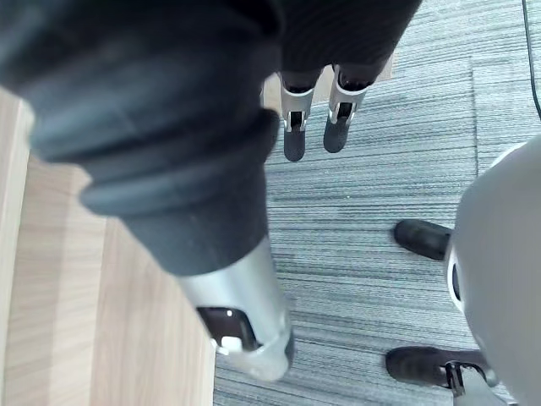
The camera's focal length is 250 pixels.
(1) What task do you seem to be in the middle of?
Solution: Unclear; no task is evident
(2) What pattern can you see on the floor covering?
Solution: It has fine, uneven streaks in lighter and darker grey.
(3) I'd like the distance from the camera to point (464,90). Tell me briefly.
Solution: 0.538 m, roughly.
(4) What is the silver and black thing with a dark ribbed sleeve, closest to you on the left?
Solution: A robotic finger
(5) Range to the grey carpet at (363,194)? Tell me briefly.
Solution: It's about 0.589 m away.
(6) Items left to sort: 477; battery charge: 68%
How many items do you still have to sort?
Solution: 477 items
